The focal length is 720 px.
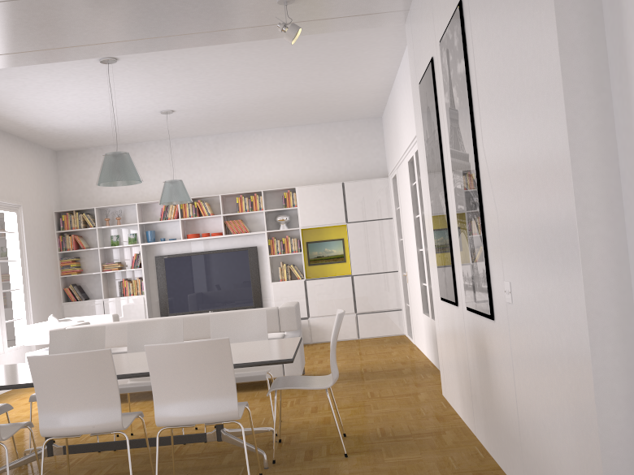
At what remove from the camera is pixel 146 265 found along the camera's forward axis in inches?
455

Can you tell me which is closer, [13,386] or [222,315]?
[13,386]

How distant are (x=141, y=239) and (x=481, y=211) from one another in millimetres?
8303

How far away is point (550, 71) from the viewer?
103 inches

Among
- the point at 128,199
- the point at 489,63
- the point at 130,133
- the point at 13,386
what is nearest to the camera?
the point at 489,63

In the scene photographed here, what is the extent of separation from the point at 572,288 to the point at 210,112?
8.10 metres

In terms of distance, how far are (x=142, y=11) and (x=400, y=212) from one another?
544 cm

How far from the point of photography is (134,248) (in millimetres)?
11659

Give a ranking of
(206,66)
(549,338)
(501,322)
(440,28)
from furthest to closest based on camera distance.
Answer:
1. (206,66)
2. (440,28)
3. (501,322)
4. (549,338)

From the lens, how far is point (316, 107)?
10473 mm

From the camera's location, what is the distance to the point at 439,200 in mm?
5394

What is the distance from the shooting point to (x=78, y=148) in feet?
38.5

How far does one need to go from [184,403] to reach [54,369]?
2.41 feet

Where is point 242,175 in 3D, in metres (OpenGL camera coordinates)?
(-1.21, 1.01, -11.75)

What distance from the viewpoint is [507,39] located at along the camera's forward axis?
3151mm

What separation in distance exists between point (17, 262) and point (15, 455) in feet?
16.3

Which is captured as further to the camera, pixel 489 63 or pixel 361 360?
pixel 361 360

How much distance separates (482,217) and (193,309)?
323 inches

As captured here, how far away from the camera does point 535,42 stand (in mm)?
2766

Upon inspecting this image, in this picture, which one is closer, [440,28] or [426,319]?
[440,28]

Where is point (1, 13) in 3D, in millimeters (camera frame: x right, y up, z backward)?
(-2308, 1639, -5268)

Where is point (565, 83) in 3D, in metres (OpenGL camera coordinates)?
(0.86, 0.53, -2.51)

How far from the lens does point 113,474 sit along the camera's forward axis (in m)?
4.79
